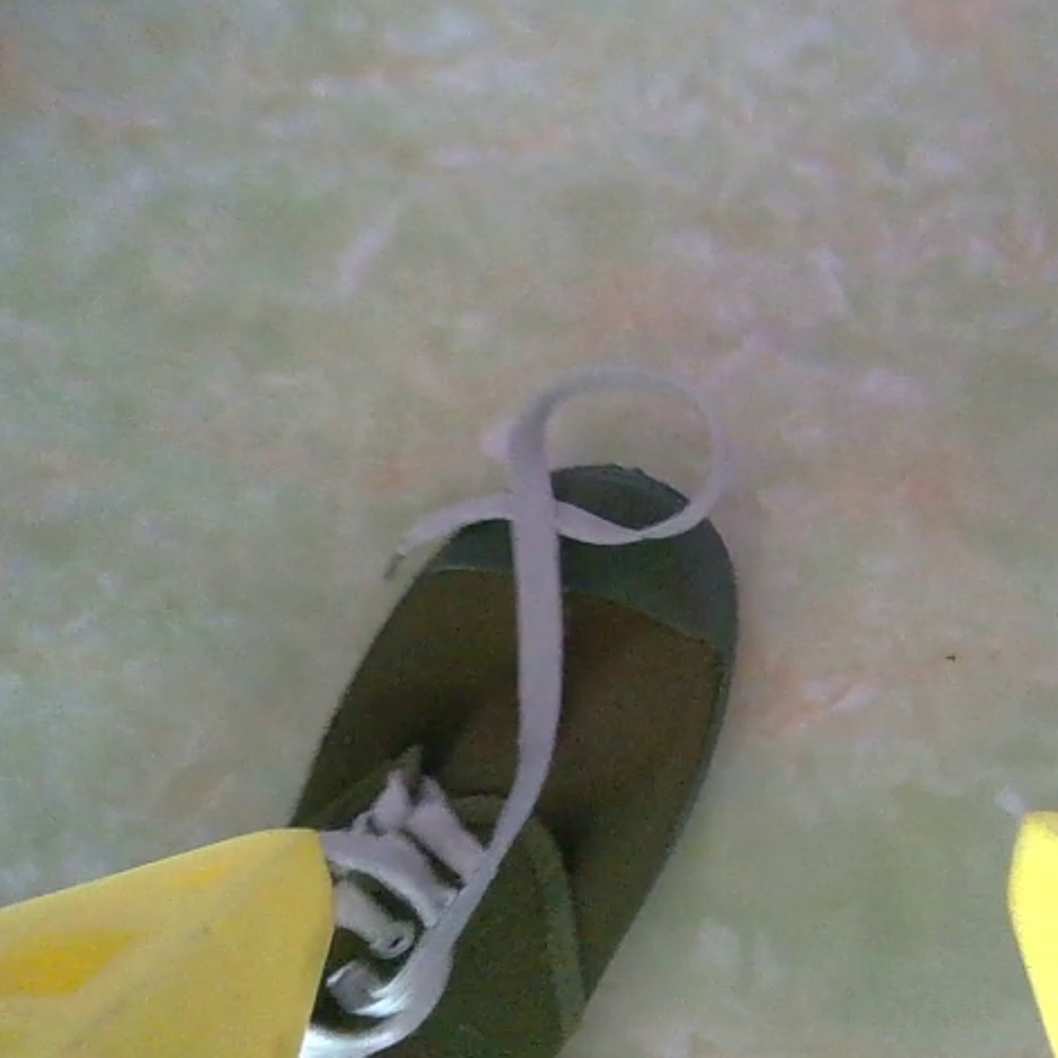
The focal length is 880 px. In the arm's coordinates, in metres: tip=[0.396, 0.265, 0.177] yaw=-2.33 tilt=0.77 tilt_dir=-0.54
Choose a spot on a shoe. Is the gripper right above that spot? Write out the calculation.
Shoe: at (516, 749)
Where the gripper would land: (790, 826)
Error right in the picture ≈ -0.060 m
Error up in the picture ≈ 0.020 m
Picture right, in the arm's axes = (cos(yaw), sin(yaw)) = (cos(-2.33), sin(-2.33)) = (-0.688, -0.725)
Picture up, in the arm's axes = (-sin(yaw), cos(yaw)) = (0.725, -0.688)
Move = error right * picture right + error up * picture up = -0.060 * (-0.688, -0.725) + 0.020 * (0.725, -0.688) = (0.056, 0.030) m
New position = tip + move = (0.396, 0.265) + (0.056, 0.030) = (0.452, 0.295) m
Distance to move = sqrt(0.056^2 + 0.030^2) = 0.064 m
Lined up (within 0.02 m)? 0.064 >= 0.02, so no
